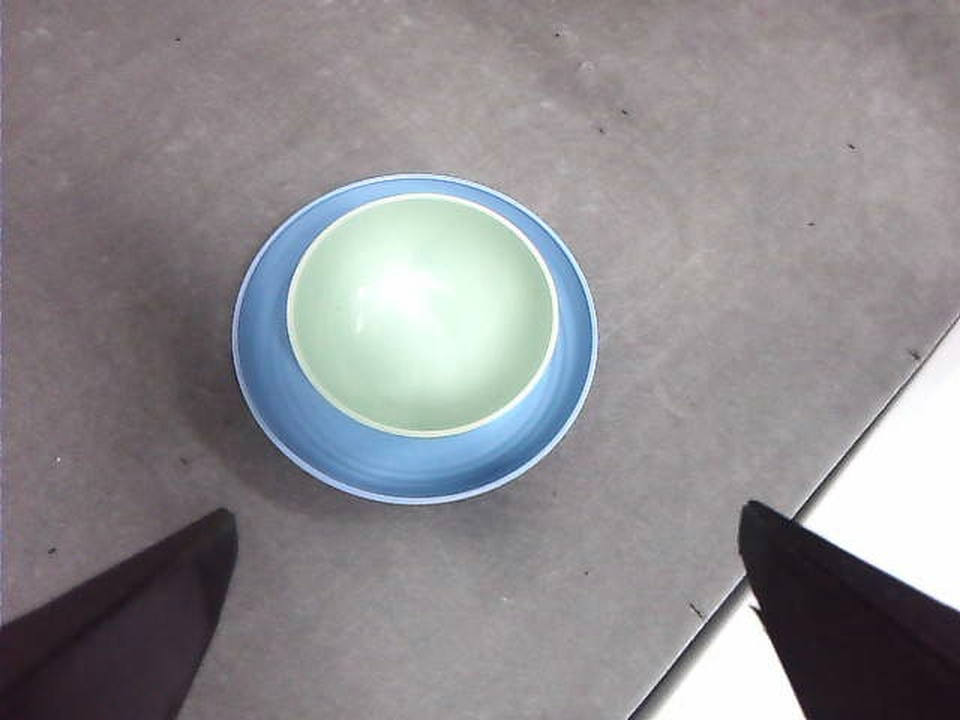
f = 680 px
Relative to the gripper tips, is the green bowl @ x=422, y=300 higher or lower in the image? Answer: higher
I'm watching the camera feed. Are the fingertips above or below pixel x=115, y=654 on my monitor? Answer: above
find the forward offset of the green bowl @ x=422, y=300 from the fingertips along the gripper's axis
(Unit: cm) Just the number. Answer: 28.6
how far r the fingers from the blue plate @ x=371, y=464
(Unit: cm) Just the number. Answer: 24.9
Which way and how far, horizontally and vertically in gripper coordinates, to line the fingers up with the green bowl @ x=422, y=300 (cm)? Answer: left 4.2; down 3.7
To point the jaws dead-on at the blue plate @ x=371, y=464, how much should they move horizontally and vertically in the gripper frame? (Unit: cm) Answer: left 6.5; down 10.8
